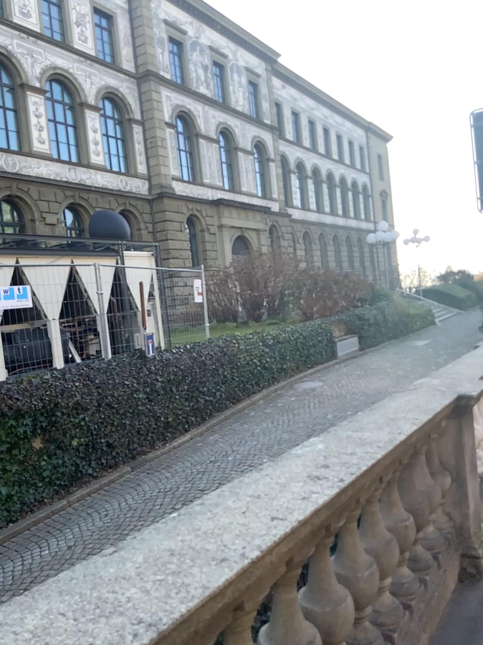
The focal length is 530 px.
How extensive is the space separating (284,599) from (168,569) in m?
0.68

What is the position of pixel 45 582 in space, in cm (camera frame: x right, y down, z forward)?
(-37, 50, 100)

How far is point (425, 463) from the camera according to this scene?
2.72 m

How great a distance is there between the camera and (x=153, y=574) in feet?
3.33

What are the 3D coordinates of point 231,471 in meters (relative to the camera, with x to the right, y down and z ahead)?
(-0.03, 0.49, 1.66)

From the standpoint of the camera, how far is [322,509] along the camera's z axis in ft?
4.51

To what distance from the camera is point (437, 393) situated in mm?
2789

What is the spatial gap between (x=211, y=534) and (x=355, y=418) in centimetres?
128

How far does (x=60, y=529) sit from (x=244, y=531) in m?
0.45

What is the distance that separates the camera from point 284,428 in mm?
2248

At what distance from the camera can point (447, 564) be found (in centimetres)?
276

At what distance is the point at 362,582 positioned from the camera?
1.92m

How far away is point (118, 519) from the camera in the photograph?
4.29ft

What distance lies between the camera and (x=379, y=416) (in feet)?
7.69

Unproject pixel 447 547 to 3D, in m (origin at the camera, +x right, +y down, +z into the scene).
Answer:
(1.17, 1.30, 2.98)
